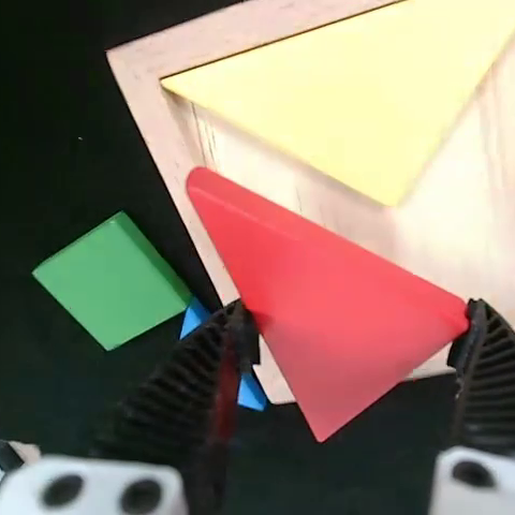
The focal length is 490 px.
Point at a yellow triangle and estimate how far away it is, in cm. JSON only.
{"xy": [358, 96], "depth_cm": 12.9}
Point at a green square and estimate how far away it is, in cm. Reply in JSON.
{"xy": [108, 278], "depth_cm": 14.9}
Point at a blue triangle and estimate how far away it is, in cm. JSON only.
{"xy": [251, 396], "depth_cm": 17.1}
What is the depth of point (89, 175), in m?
0.14
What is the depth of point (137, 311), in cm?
15.5
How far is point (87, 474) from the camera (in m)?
0.07
